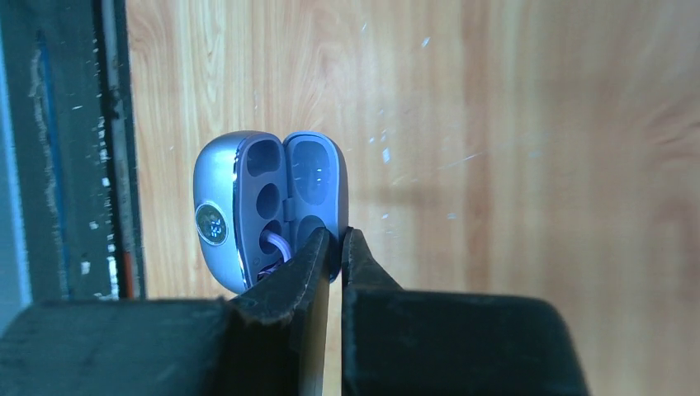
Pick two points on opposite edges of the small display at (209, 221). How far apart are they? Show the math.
Actual size ≈ 1.5 cm
Opposite edges: (204, 204), (217, 244)
Size in pixels = √((217 − 204)² + (244 − 204)²) = 42 px
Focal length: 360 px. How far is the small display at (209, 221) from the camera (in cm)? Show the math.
Depth = focal length × actual size ÷ size in pixels = 360 × 1.5 ÷ 42 = 12.9 cm
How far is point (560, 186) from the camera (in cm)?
19.1
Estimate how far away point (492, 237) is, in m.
0.206
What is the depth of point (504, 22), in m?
0.193
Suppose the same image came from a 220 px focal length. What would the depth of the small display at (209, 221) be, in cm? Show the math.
Depth = focal length × actual size ÷ size in pixels = 220 × 1.5 ÷ 42 = 7.9 cm
